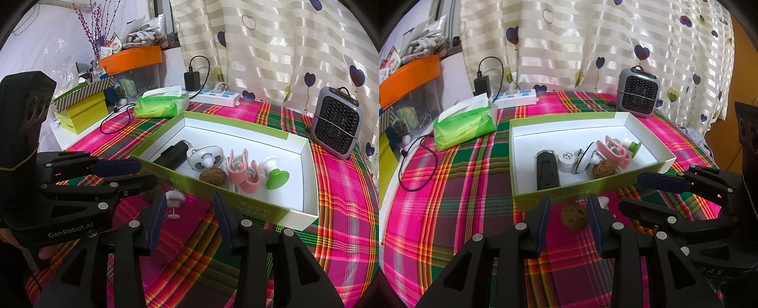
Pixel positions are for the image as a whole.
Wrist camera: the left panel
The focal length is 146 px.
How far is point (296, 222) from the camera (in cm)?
10.9
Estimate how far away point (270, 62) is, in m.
0.31
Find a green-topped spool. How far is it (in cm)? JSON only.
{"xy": [275, 176], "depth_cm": 14.9}
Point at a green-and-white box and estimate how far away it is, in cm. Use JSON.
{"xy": [237, 201], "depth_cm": 13.6}
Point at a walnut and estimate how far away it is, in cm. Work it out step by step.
Location: (213, 177)
Endpoints: (202, 171), (227, 180)
Span in the image = √((227 - 202)² + (180 - 171)²) = 27 px
Actual span ≈ 3.0 cm
Depth = focal length · actual span / span in the image = 146 · 3.0 / 27 = 16.2 cm
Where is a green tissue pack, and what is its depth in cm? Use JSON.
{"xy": [162, 105], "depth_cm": 35.3}
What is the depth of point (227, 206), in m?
0.10
